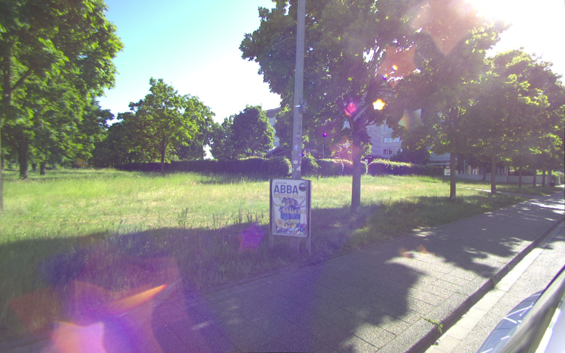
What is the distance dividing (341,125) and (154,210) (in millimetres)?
6465

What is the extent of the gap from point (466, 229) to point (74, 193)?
14.5 metres

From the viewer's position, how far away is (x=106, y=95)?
7787mm

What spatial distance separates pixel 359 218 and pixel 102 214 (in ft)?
24.6

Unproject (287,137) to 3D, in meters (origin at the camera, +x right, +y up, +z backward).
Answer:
(0.92, 3.60, -30.68)

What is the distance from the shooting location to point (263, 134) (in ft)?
117

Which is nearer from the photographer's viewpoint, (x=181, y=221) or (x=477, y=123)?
(x=181, y=221)

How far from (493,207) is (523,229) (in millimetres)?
5279

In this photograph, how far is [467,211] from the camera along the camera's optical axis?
34.8 ft

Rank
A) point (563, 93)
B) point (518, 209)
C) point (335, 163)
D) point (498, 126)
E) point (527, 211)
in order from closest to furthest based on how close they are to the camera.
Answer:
point (527, 211) → point (518, 209) → point (498, 126) → point (563, 93) → point (335, 163)

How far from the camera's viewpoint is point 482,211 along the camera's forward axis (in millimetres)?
11150

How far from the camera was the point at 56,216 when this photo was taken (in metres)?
7.49

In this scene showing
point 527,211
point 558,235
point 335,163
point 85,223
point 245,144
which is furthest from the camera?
point 245,144

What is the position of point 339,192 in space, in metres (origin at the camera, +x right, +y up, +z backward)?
(3.76, -1.17, -18.01)

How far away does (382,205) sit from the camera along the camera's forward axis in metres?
11.9

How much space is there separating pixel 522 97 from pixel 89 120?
27.8 meters

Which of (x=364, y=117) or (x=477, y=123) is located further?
(x=477, y=123)

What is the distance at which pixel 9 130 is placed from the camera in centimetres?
2174

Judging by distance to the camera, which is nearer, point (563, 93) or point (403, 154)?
point (563, 93)

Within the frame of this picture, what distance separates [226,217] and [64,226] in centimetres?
371

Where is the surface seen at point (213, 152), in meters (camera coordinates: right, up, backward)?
(-9.34, 2.87, -41.54)

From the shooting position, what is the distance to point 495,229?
7528mm

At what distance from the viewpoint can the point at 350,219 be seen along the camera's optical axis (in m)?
7.77
